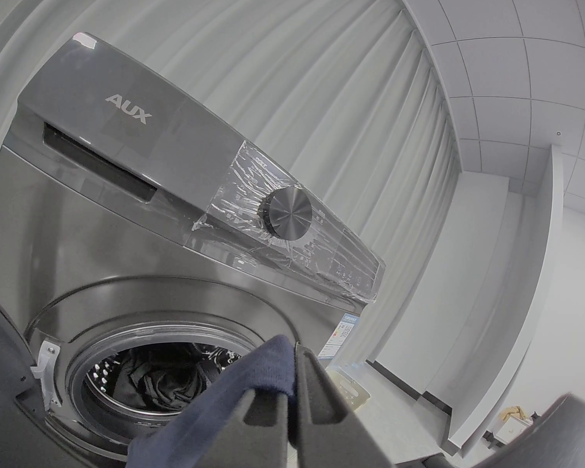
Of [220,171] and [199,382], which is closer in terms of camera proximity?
[220,171]

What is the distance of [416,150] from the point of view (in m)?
1.389

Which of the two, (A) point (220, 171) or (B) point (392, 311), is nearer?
(A) point (220, 171)

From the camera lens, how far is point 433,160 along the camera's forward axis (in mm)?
1631

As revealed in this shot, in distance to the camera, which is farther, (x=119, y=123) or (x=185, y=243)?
(x=185, y=243)

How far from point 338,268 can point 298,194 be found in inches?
5.59

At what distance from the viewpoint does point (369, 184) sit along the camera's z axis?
115.2 centimetres

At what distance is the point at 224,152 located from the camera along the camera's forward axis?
0.181 meters

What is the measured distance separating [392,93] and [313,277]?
1.425m

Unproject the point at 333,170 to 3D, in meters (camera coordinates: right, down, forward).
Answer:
(0.205, -0.316, 0.975)

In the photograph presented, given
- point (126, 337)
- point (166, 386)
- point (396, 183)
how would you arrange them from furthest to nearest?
point (396, 183), point (166, 386), point (126, 337)

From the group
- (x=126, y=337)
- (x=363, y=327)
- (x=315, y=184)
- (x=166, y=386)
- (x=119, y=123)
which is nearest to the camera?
(x=119, y=123)

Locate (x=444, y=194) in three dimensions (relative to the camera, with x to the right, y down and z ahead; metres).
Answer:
(1.765, -0.470, 2.001)

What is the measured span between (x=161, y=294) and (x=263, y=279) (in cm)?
11.8

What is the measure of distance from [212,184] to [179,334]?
17.5cm

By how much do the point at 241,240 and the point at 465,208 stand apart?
2942 mm

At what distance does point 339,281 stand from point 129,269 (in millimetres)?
279

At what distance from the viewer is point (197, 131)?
0.161 meters

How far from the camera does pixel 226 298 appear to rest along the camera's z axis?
0.754 ft

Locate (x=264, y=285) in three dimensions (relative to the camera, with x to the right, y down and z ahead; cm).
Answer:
(-3.5, 6.4, 24.3)

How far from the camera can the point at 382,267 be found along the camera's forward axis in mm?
404

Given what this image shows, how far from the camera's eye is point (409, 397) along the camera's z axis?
1643 mm

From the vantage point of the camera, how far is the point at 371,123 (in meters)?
1.042
